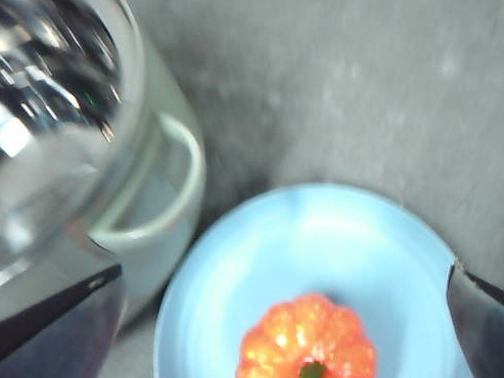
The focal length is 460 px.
Prompt: teleop check: sideways distance from claw to the blue plate at (337, 241)?
Response: Right 36 mm

Prompt: How far is the lid at (49, 66) displaced vertically from the end effector's aim, in the end effector frame?
Response: Up 34 mm

Prompt: Quick one: lateral offset from the jaws to the lid at (49, 66)?
Response: Left 171 mm

Prompt: what's the forward distance to the blue plate at (337, 241) from the fingertips along the tool axis
Response: About 174 mm

Prompt: How much more forward travel do the fingers need to be level with the lid at (49, 66)?
Response: About 228 mm

